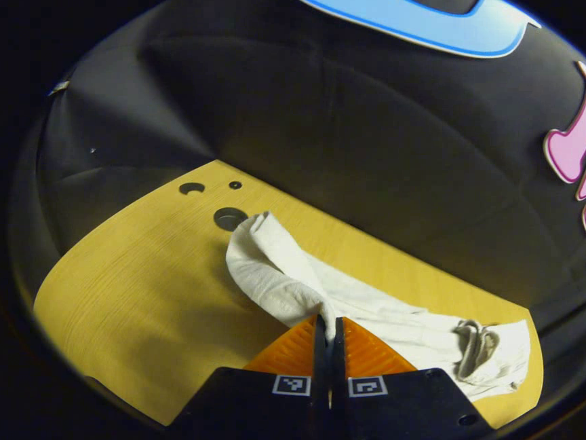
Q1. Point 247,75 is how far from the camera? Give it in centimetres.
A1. 23.2 centimetres

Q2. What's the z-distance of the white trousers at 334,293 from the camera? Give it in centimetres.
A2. 25.8 centimetres

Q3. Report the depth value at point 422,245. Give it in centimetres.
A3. 33.7 centimetres

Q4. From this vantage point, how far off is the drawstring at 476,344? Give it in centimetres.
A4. 19.2 centimetres

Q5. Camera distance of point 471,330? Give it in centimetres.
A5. 21.2 centimetres

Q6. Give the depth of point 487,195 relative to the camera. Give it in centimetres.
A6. 20.7 centimetres

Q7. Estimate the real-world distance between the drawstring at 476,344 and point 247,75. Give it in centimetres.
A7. 57.2 centimetres

